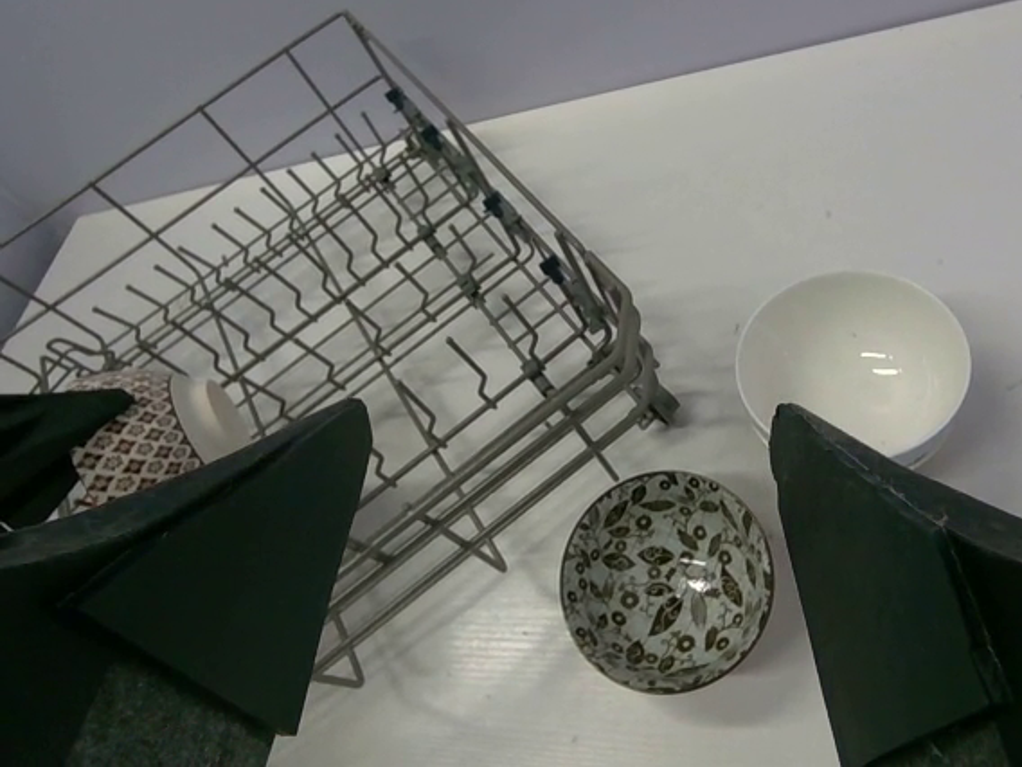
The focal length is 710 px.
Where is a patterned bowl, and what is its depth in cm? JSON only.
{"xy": [666, 577], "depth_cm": 42.5}
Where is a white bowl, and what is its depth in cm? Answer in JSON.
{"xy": [860, 348], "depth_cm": 41.2}
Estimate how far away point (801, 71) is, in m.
0.626
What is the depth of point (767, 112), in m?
0.614
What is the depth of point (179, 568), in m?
0.083
